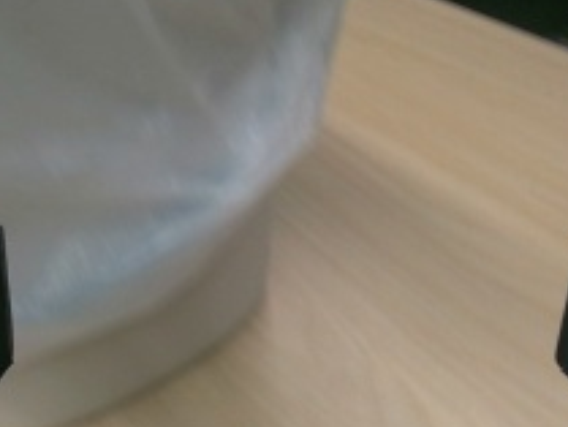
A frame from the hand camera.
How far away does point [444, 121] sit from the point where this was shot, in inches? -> 17.1
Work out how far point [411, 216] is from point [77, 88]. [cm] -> 25.3
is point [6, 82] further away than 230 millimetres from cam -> no
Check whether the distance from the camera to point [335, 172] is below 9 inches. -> no
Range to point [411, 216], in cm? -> 36.8
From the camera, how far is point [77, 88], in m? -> 0.155
